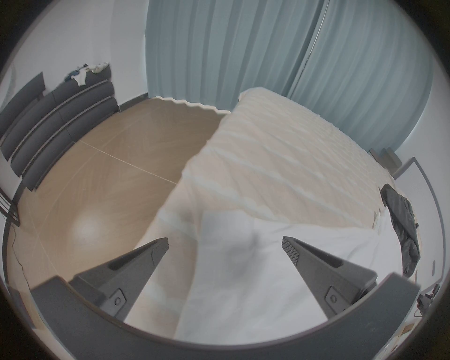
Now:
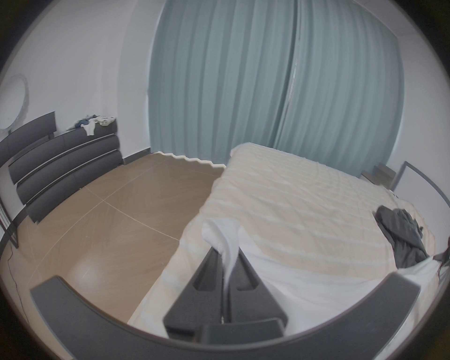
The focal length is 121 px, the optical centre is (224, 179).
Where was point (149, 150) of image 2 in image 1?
[146, 95]
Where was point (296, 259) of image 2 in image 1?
[317, 207]
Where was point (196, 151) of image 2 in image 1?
[199, 95]
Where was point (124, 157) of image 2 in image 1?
[119, 103]
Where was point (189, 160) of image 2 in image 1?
[190, 105]
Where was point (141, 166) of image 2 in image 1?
[138, 111]
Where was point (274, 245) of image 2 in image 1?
[295, 187]
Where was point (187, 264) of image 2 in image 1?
[191, 199]
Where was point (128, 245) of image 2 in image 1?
[125, 193]
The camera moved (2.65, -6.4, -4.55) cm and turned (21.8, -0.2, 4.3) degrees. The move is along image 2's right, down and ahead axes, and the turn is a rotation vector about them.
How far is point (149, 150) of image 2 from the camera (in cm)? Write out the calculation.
In image 1: (146, 95)
Lens distortion: too large to triangulate
Depth by eye ≈ 156.1 cm
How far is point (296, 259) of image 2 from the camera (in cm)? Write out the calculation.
In image 1: (317, 207)
Lens distortion: too large to triangulate
Depth by eye ≈ 20.2 cm
